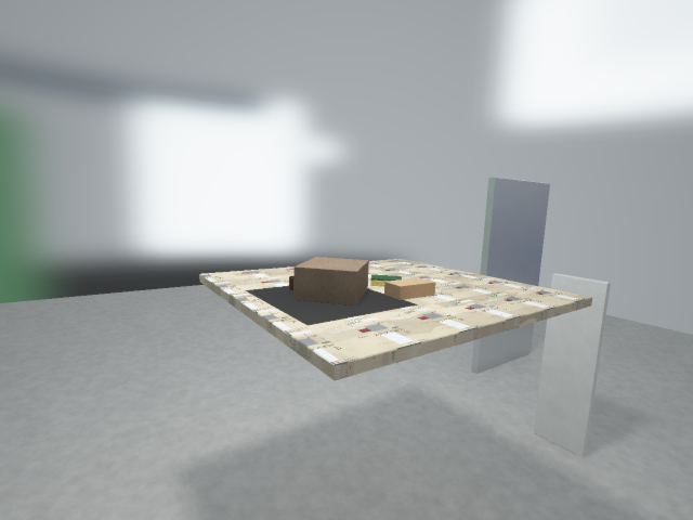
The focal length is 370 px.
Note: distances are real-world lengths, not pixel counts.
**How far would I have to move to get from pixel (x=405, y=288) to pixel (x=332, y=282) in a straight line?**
22.1 centimeters

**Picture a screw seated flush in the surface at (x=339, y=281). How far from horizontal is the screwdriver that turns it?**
0°

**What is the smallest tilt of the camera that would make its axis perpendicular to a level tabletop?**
81°

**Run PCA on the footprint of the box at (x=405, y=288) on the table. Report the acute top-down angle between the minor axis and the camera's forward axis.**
33°

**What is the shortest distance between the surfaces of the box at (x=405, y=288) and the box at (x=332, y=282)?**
6.0 centimeters

